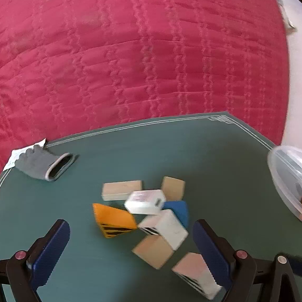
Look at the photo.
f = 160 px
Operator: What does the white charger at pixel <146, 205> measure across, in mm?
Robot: 31 mm wide.
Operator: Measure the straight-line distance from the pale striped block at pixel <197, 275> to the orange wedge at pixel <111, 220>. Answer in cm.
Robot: Estimated: 11.3 cm.
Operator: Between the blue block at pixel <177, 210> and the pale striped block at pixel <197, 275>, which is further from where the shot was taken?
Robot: The blue block.
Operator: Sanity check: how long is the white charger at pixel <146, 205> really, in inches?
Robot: It's about 2.1 in long.
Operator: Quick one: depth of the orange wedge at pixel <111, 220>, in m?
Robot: The orange wedge at pixel <111, 220> sits about 0.184 m away.
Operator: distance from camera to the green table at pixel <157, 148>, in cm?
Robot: Maybe 34.9 cm.
